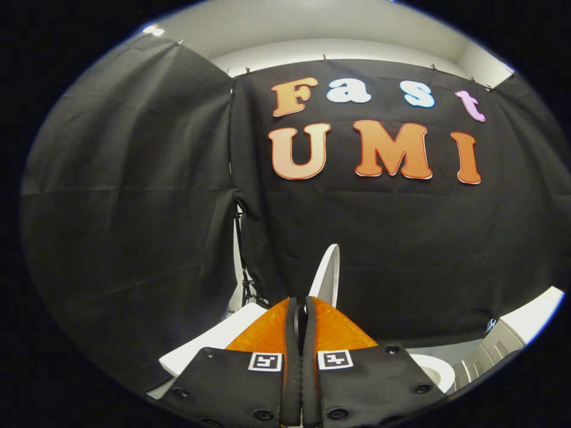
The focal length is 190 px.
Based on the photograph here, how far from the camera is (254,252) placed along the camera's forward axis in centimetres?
120.1

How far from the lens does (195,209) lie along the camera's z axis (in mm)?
835

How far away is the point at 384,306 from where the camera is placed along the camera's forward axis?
844 mm

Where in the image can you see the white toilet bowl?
(438, 370)

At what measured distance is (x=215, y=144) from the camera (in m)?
0.956

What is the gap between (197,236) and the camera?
0.836m

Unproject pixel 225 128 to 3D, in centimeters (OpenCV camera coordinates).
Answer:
(-36.6, -58.2, 102.1)

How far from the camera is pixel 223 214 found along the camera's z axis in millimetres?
1008

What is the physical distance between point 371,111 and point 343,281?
3.406ft

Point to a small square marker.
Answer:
[264,361]

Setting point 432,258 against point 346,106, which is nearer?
point 432,258

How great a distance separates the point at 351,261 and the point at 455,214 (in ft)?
1.995

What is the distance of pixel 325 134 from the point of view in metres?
0.897

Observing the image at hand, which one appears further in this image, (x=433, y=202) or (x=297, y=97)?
(x=297, y=97)

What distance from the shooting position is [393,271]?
0.817 metres

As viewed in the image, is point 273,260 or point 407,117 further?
point 273,260

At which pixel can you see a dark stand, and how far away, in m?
[243,262], 1.189 m

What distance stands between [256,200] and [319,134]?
54.6cm

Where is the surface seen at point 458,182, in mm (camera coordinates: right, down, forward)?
(828, -192, 651)

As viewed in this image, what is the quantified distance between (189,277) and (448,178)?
4.323ft

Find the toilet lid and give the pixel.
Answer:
(329, 276)
